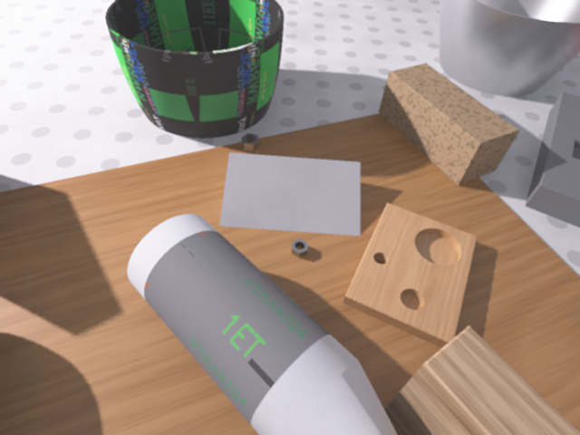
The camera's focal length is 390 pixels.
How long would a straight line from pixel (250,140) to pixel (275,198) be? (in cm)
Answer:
Roughly 7.0 centimeters.
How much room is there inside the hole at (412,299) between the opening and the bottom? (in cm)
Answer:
Roughly 0.6 centimeters.
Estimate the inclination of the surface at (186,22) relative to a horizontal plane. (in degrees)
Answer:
Roughly 84 degrees.
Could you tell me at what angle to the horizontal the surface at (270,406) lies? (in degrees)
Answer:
Roughly 47 degrees.
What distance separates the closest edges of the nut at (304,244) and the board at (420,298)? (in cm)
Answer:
Roughly 3.2 centimeters.
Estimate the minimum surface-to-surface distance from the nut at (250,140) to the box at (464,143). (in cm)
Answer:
Roughly 11.5 centimeters.
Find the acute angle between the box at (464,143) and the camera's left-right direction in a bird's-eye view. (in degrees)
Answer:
Roughly 63 degrees.
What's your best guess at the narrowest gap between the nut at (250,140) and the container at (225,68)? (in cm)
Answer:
Roughly 1.2 centimeters.
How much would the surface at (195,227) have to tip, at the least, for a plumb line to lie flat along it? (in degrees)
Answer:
Roughly 62 degrees.
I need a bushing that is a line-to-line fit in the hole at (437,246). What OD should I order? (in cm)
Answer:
Roughly 2.9 centimeters.
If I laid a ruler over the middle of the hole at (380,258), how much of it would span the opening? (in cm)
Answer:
Roughly 0.9 centimeters.
